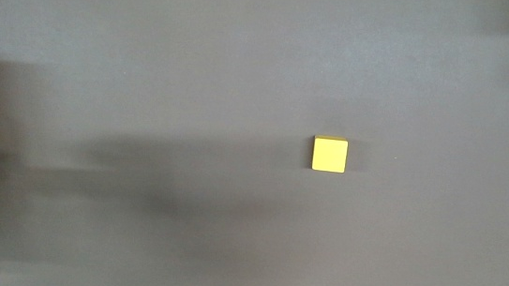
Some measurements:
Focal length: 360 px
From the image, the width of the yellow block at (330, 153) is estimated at 49 millimeters.
